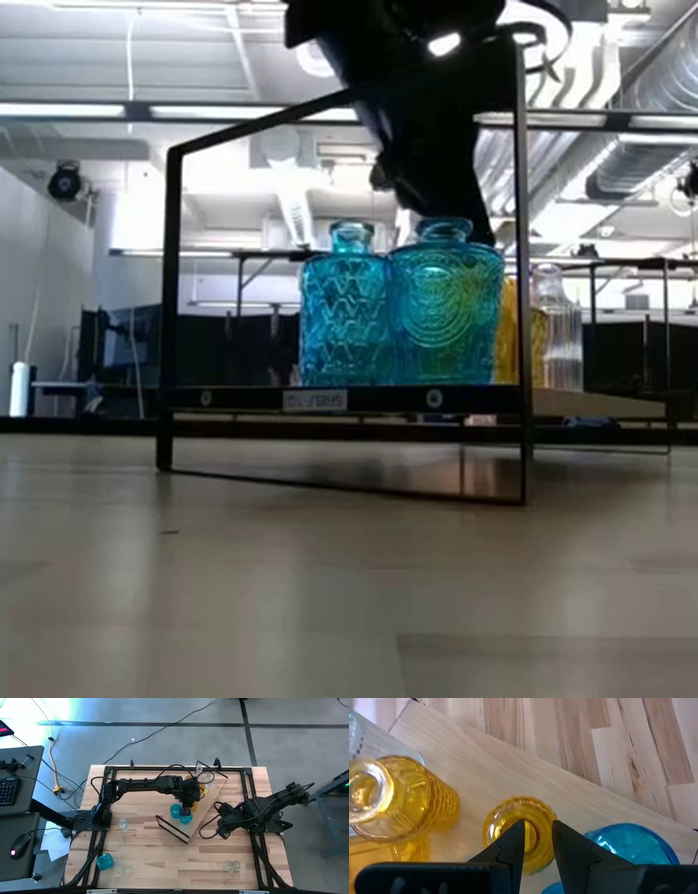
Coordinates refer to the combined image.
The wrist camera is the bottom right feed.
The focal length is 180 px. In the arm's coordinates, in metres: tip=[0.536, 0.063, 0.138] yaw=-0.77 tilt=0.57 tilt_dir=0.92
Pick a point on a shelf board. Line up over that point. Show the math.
Shelf board: at (529, 774)
Spot straight below the gripper: (540, 832)
Gap right in the picture ≈ -0.012 m
Gap up in the picture ≈ 0.069 m
Picture right, in the arm's axes = (cos(yaw), sin(yaw)) = (cos(-0.77), sin(-0.77)) = (0.718, -0.696)
Picture up, in the arm's axes = (-sin(yaw), cos(yaw)) = (0.696, 0.718)
Move = gap right · picture right + gap up · picture up = -0.012 · (0.718, -0.696) + 0.069 · (0.696, 0.718) = (0.039, 0.058) m
New position = tip + move = (0.536, 0.063) + (0.039, 0.058) = (0.575, 0.121) m
Length of the move = √(0.039² + 0.058²) = 0.070 m
Lined up already (within 0.02 m)? 0.070 ≥ 0.02, so no
